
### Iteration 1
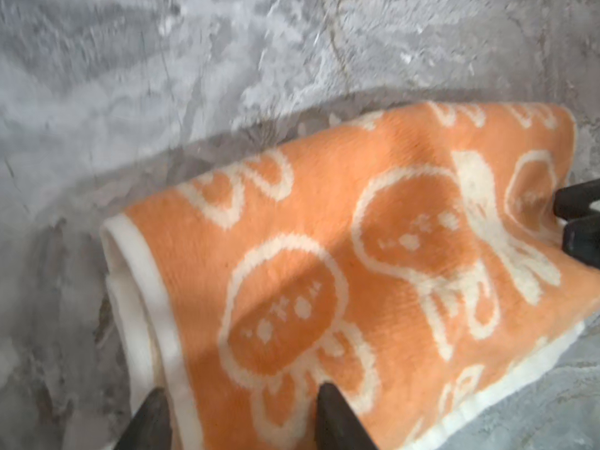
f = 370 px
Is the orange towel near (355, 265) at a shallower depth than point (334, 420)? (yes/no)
No
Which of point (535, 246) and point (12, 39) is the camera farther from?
Point (535, 246)
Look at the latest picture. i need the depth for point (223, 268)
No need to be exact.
11 cm
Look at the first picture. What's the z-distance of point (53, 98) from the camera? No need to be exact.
10 cm

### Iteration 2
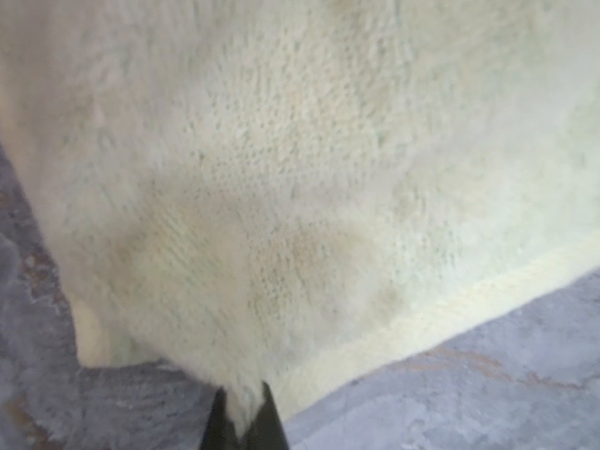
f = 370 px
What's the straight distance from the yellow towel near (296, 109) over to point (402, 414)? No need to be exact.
10 cm
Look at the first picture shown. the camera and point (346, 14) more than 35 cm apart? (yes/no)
No
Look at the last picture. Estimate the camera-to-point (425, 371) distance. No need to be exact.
13 cm
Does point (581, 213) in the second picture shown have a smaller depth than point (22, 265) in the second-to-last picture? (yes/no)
No
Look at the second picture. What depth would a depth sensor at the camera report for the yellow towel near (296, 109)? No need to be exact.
7 cm
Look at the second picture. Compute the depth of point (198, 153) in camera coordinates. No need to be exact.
8 cm
